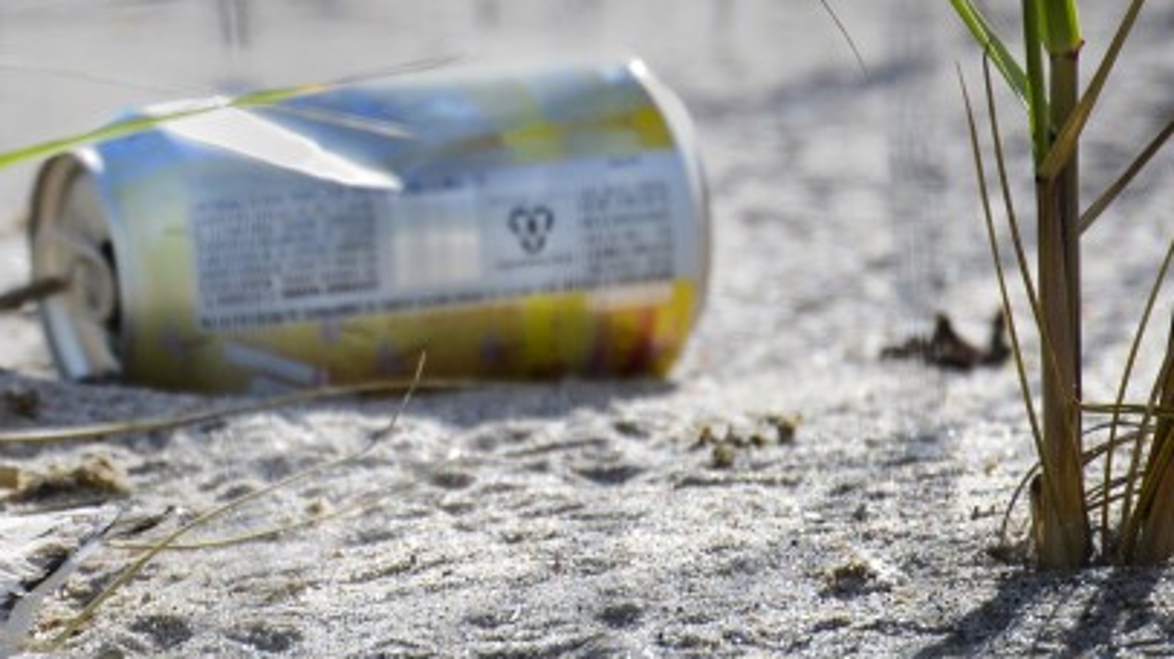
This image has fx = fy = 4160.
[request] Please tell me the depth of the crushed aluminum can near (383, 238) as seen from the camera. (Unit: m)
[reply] 0.762 m
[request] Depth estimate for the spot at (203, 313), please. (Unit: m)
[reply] 0.761 m
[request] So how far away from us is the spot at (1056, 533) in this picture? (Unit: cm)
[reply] 55.8 cm
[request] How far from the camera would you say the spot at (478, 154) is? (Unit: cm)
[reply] 76.7 cm
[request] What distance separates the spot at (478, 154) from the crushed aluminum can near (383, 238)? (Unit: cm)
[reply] 2.4 cm
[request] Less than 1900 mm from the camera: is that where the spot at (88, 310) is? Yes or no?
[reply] yes
